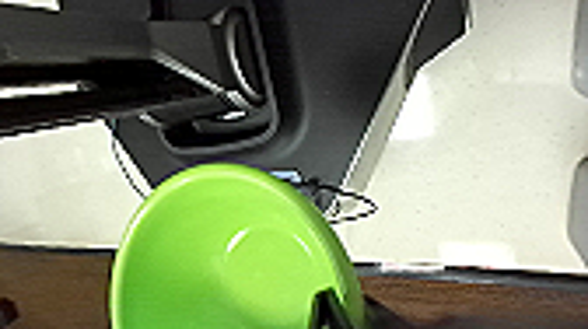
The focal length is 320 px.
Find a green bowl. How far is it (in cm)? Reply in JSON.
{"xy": [229, 257], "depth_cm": 18.1}
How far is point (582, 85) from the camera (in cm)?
54.2
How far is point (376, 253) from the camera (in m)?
0.789
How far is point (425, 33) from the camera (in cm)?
39.8
